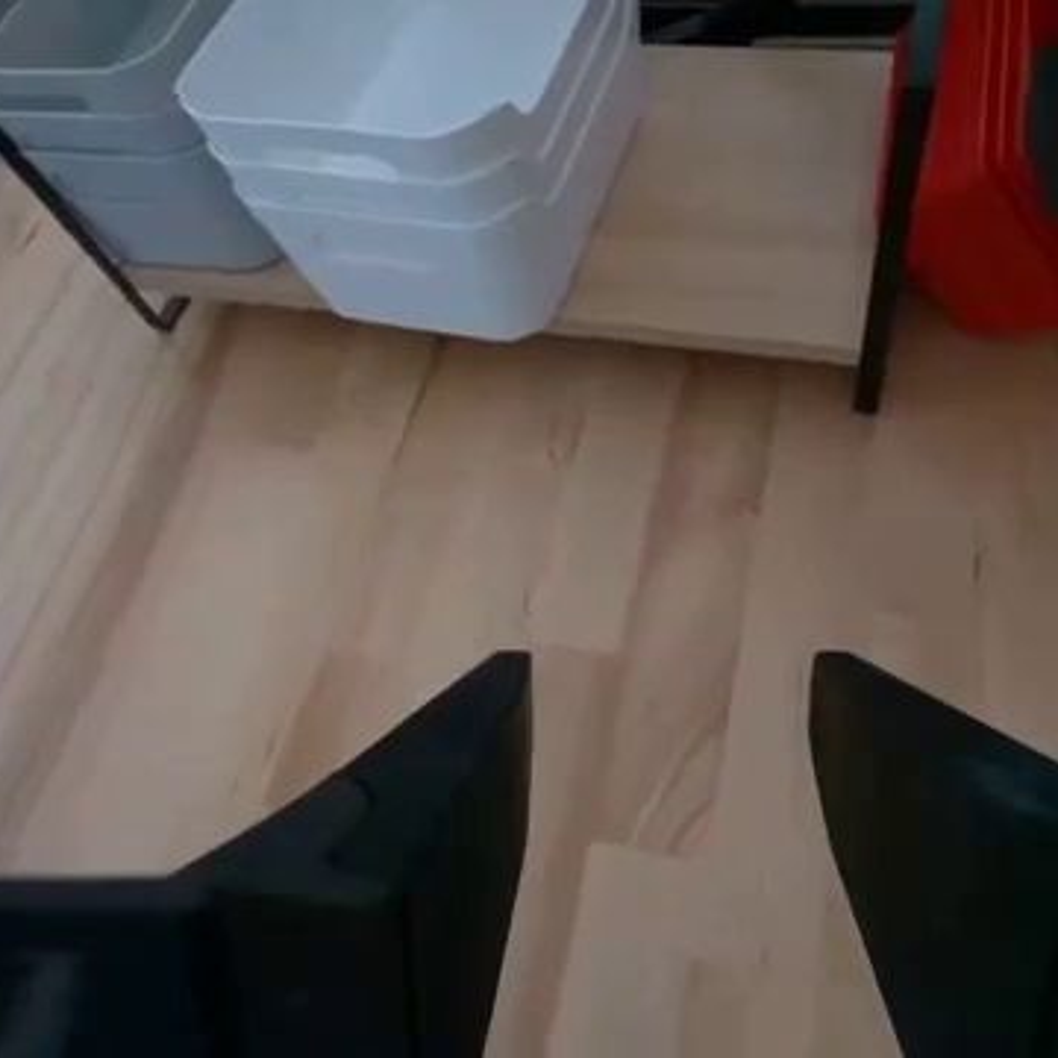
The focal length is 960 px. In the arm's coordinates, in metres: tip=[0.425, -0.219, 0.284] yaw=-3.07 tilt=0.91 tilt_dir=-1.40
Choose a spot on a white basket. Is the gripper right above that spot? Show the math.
White basket: at (398, 89)
Spot straight below the gripper: (719, 994)
Gap right in the image ≈ -0.115 m
Gap up in the image ≈ 0.340 m
Image right, in the arm's axes = (cos(yaw), sin(yaw)) = (cos(-3.07), sin(-3.07)) = (-0.997, -0.072)
Image up, in the arm's axes = (-sin(yaw), cos(yaw)) = (0.072, -0.997)
Move = gap right × image right + gap up × image up = -0.115 × (-0.997, -0.072) + 0.340 × (0.072, -0.997) = (0.139, -0.331) m
Goal = tip + move = (0.425, -0.219) + (0.139, -0.331) = (0.564, -0.550) m
Distance to move = √(0.139² + (-0.331)²) = 0.359 m
Lined up (within 0.02 m)? 0.359 ≥ 0.02, so no
